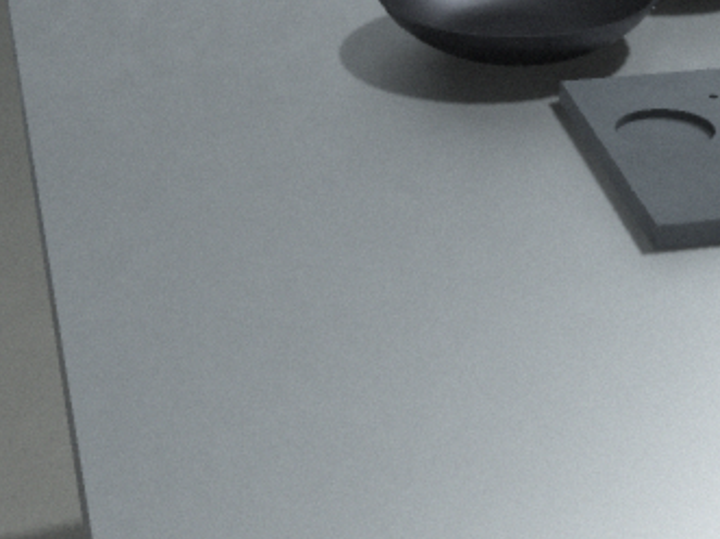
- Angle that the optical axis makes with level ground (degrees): 30
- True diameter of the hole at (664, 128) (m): 0.04
